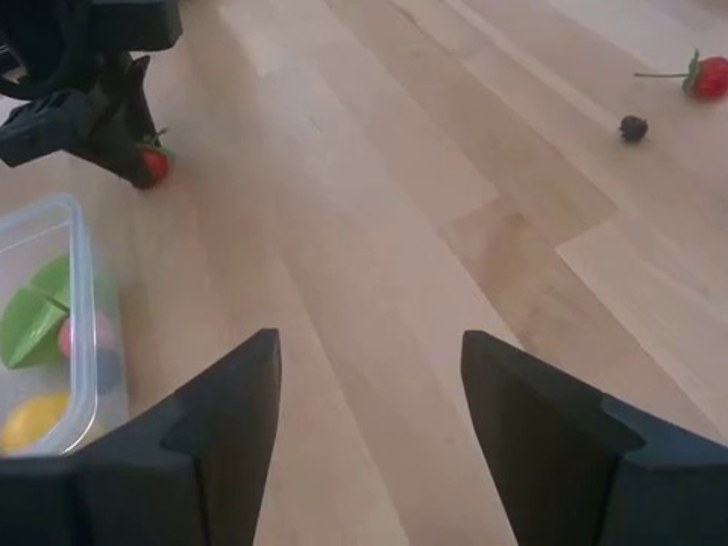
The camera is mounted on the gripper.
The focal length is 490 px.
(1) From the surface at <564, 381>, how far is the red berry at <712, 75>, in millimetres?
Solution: 326 mm.
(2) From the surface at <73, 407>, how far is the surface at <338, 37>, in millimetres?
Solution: 384 mm.
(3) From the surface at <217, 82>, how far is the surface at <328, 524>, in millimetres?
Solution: 394 mm.
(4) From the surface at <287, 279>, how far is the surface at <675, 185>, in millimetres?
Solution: 234 mm.
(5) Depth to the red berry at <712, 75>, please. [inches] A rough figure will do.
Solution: 12 in.
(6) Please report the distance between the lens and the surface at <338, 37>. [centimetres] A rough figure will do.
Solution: 45 cm.
